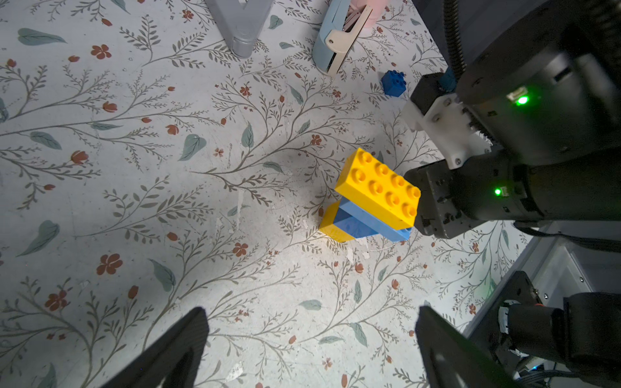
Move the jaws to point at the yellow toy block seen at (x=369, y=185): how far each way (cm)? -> 4.4 centimetres to the right, then 2.1 centimetres up.
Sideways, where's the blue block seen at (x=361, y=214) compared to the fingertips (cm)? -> 4.1 centimetres to the right.
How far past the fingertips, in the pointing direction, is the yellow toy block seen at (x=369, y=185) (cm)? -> 8.3 centimetres.
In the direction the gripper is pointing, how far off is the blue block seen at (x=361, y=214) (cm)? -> 8.9 centimetres.
